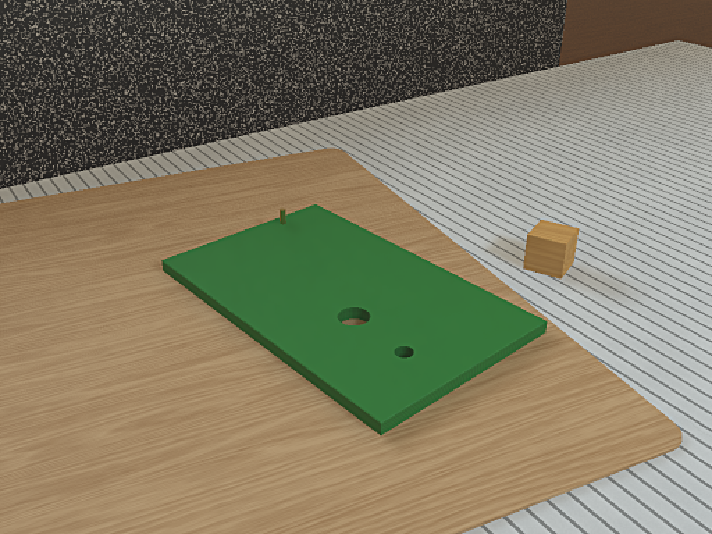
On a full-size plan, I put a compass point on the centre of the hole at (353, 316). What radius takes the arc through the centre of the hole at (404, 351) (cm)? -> ~4cm
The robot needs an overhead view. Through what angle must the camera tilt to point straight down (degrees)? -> ~60 degrees
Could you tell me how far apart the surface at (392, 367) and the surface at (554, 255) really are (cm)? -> ~15cm
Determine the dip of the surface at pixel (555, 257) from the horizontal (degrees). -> ~90 degrees
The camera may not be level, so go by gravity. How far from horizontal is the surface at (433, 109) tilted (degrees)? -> ~0 degrees
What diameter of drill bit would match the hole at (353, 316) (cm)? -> ~2cm
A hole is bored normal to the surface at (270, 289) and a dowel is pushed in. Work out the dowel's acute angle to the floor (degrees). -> ~90 degrees
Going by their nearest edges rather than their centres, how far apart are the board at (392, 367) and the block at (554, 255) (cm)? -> ~5cm
